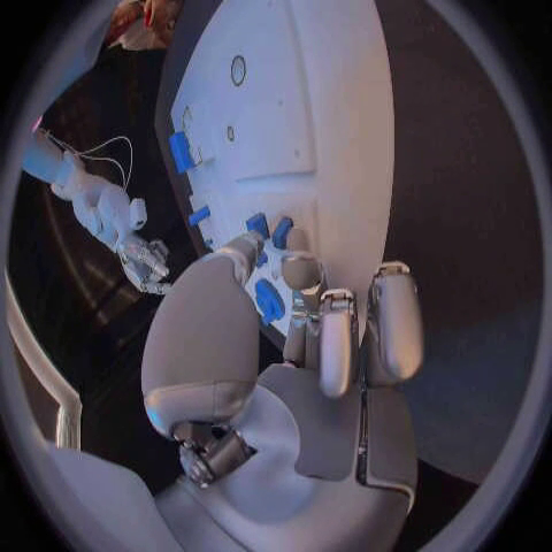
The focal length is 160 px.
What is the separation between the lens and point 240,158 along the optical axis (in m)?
0.14

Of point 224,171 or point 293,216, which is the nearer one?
point 293,216

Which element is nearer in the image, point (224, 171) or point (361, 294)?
point (361, 294)

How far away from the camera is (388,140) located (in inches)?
2.42

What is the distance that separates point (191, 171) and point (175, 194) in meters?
0.41

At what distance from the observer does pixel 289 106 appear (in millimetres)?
83

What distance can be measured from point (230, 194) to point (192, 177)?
0.17m

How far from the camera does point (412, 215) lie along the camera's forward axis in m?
0.07

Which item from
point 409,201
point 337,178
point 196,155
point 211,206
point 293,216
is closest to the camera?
point 409,201

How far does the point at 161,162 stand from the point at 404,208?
777 millimetres

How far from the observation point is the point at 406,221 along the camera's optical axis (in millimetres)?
75

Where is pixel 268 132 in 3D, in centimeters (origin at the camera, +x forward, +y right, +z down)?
(10.5, -0.7, -9.2)

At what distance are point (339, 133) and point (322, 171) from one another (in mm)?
26

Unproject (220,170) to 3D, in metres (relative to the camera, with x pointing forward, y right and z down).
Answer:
(0.191, -0.081, -0.119)

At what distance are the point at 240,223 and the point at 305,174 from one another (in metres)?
0.13

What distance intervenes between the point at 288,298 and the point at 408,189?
176 millimetres

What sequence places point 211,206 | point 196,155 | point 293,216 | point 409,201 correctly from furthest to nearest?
point 211,206
point 196,155
point 293,216
point 409,201

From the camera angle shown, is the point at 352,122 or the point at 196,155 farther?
the point at 196,155

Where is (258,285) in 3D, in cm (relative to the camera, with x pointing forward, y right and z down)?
(23.8, -3.0, 1.2)

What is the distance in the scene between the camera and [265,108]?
0.10 m

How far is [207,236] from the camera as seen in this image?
0.35 meters

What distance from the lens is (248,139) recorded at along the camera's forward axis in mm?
122

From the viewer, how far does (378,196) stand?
8.1 cm
